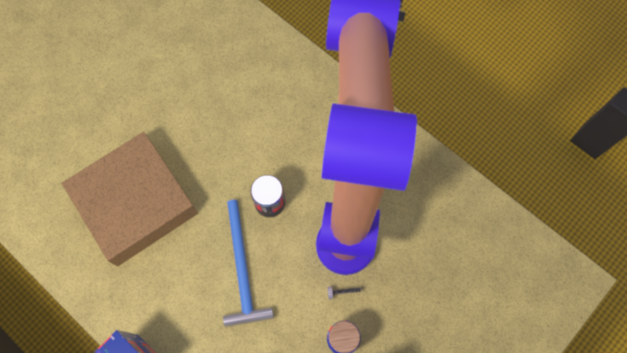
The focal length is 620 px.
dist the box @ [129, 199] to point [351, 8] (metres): 0.70
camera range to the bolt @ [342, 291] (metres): 1.40
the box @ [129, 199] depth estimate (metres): 1.41
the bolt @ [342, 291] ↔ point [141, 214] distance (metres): 0.49
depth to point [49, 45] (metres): 1.61
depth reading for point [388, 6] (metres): 1.03
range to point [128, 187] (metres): 1.42
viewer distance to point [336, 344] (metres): 1.28
